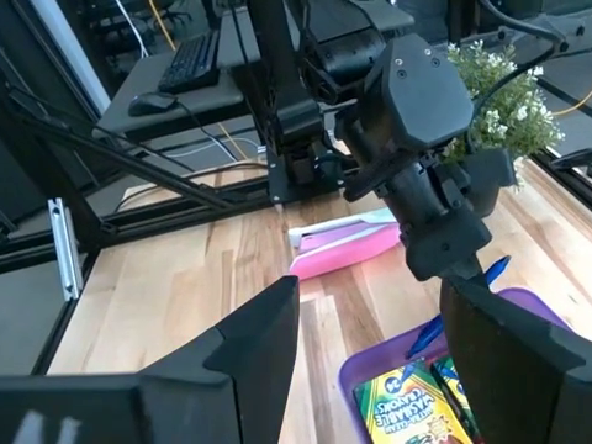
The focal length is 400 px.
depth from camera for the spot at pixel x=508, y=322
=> 7.2cm
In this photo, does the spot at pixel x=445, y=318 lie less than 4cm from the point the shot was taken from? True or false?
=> False
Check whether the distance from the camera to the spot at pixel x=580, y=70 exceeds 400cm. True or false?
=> False
